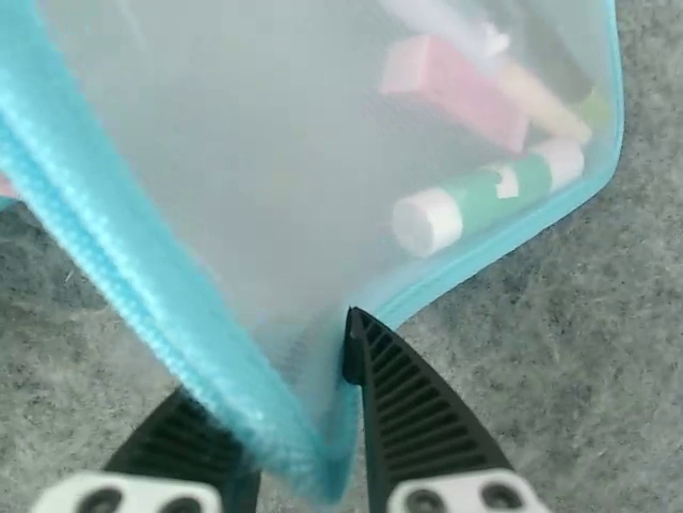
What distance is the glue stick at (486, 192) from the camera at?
about 0.176 metres
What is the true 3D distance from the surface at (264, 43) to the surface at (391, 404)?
about 0.126 metres
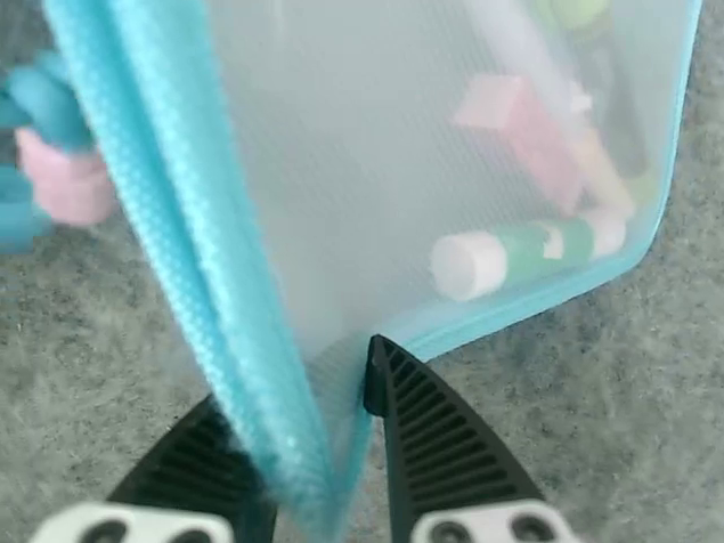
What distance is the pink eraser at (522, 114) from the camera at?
about 0.178 metres
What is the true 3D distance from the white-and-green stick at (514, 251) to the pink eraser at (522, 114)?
about 0.048 metres
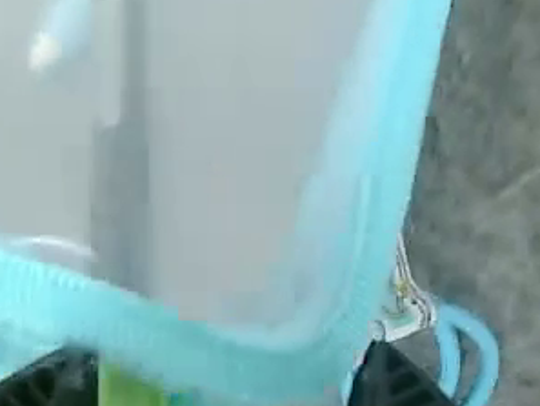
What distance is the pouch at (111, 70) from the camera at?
about 0.224 metres
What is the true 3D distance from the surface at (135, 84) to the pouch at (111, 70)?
about 0.008 metres
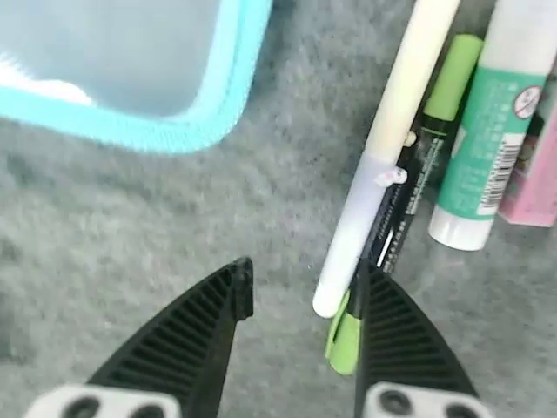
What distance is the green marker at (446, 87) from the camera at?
about 0.128 metres
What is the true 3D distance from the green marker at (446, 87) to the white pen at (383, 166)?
about 0.032 metres
